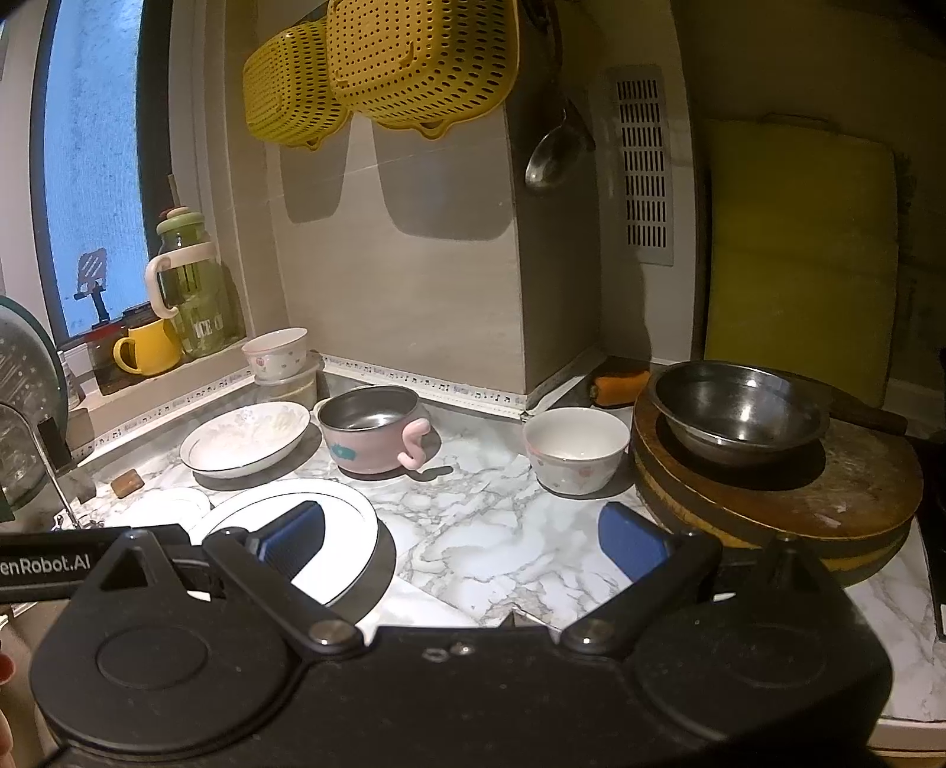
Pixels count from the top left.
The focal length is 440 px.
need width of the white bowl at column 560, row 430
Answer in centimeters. 9.5 centimeters or so.
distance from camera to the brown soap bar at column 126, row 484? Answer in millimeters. Around 497 millimeters.
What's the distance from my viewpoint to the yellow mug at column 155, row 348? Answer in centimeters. Its depth is about 56.8 centimeters.
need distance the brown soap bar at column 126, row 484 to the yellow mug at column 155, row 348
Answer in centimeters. Best guess: 21.6 centimeters.
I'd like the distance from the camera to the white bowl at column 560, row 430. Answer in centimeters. Its depth is about 49.5 centimeters.
